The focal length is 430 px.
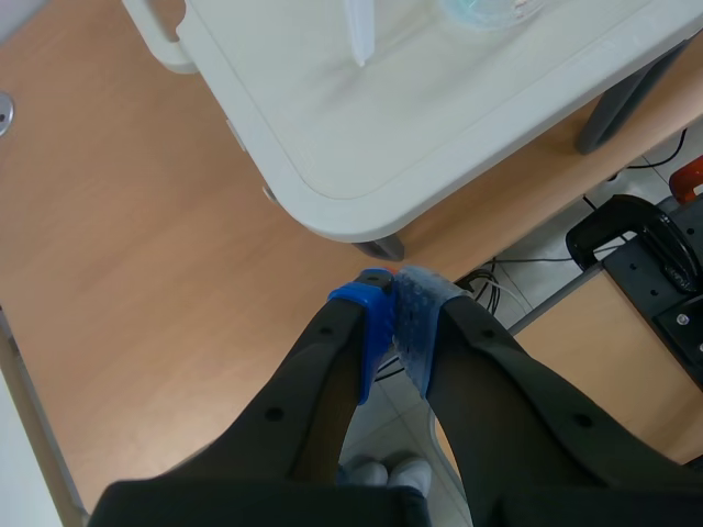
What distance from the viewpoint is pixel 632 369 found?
413 millimetres

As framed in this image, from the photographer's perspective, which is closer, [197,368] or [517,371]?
[517,371]

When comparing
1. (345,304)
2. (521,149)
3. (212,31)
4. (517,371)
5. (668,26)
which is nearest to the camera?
(517,371)

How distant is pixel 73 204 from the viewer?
604mm

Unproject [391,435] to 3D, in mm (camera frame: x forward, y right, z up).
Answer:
(1184, 100, -450)

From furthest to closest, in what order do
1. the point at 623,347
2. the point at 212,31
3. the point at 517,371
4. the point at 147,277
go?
1. the point at 147,277
2. the point at 623,347
3. the point at 212,31
4. the point at 517,371

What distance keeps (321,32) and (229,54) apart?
0.216ft

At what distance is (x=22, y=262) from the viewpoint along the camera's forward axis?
612 mm

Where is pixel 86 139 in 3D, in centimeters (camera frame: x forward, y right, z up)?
(61.3, -38.5, 18.9)

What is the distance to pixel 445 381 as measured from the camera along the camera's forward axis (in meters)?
0.10

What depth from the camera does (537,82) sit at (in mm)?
257

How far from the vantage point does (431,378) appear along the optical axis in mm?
112

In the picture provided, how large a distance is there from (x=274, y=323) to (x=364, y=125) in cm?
30.4

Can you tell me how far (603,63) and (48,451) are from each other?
0.73 m

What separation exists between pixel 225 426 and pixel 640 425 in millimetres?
442

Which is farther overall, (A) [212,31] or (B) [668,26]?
(A) [212,31]

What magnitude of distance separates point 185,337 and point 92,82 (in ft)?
1.33

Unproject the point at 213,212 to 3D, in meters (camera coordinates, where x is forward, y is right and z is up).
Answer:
(0.552, -0.181, 0.076)

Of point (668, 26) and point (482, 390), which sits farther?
point (668, 26)

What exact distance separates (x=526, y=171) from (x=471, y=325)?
1.382ft

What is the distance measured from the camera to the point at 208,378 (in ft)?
1.73

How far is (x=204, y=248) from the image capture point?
0.55m

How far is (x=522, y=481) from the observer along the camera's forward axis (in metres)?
0.07
